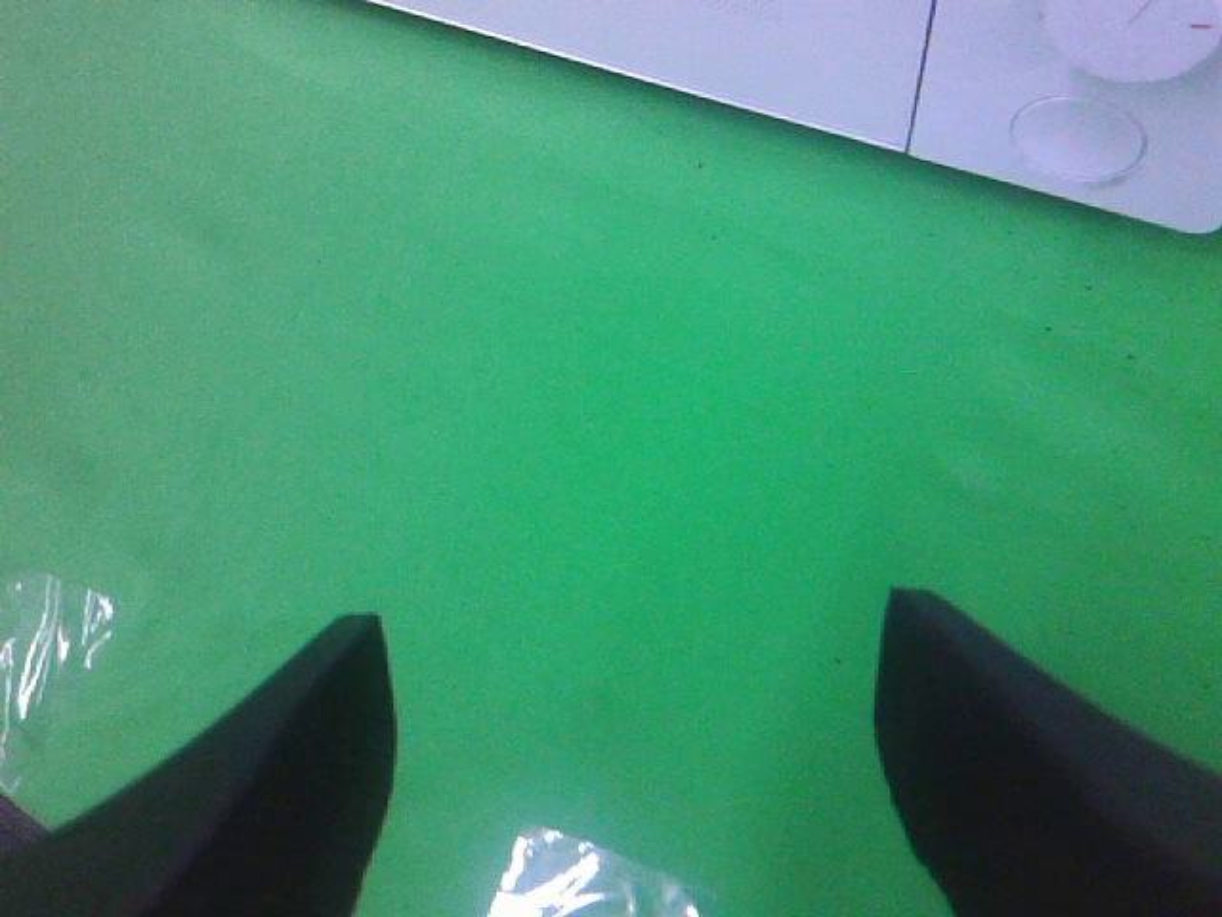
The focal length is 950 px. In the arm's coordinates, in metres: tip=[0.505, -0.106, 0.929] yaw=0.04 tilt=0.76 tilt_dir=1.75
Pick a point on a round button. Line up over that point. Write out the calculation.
Round button: at (1089, 142)
Going straight down, the gripper lands at: (679, 758)
Gap right in the picture ≈ 0.117 m
Gap up in the picture ≈ 0.148 m
Picture right, in the arm's axes = (cos(yaw), sin(yaw)) = (cos(0.04), sin(0.04)) = (0.999, 0.040)
Picture up, in the arm's axes = (-sin(yaw), cos(yaw)) = (-0.040, 0.999)
Move = gap right × picture right + gap up × picture up = 0.117 × (0.999, 0.040) + 0.148 × (-0.040, 0.999) = (0.111, 0.153) m
Goal = tip + move = (0.505, -0.106) + (0.111, 0.153) = (0.616, 0.047) m
Length of the move = √(0.111² + 0.153²) = 0.189 m
Lined up already (within 0.02 m)? 0.189 ≥ 0.02, so no
